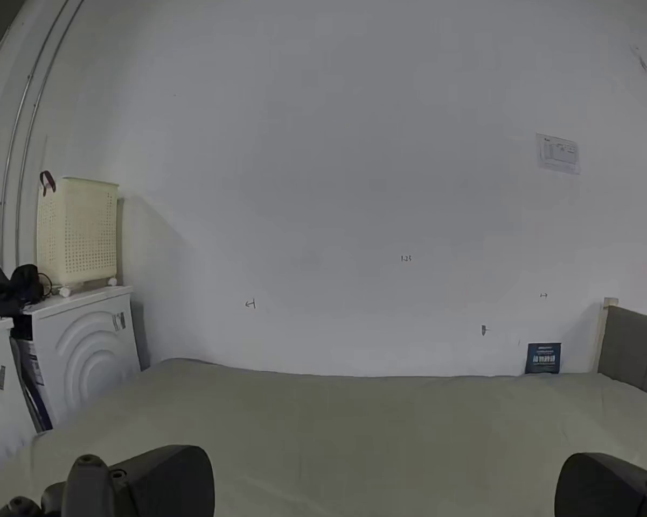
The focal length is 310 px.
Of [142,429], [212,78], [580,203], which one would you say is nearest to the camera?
[142,429]

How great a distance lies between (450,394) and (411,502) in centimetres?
54.9

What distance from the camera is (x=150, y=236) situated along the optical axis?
1.37 metres

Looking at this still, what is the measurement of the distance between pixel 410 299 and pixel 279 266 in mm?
539

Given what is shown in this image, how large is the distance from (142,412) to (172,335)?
1.995ft

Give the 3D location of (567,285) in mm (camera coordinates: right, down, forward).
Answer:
(1030, 79, 1014)

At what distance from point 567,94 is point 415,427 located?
1549mm

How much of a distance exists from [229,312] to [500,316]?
3.770 feet

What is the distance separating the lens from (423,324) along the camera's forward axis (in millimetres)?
1139

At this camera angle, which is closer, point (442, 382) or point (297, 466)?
point (297, 466)

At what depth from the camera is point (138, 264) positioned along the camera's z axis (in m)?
1.39

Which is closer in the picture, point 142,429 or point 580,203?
point 142,429

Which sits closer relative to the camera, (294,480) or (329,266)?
(294,480)

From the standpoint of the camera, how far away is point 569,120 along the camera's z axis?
99.0 centimetres

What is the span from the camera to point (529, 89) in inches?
40.30

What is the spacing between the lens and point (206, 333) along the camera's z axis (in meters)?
1.32

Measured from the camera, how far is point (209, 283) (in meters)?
1.31

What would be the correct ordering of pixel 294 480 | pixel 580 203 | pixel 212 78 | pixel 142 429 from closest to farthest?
1. pixel 294 480
2. pixel 142 429
3. pixel 580 203
4. pixel 212 78

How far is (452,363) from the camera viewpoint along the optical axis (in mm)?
1114

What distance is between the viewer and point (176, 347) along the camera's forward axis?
53.61 inches

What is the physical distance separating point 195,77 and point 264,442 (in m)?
1.60

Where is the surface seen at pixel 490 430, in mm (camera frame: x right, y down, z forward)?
(441, 462, 647)

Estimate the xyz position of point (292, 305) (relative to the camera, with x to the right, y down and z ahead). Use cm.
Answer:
(-13.0, 18.9, 123.9)
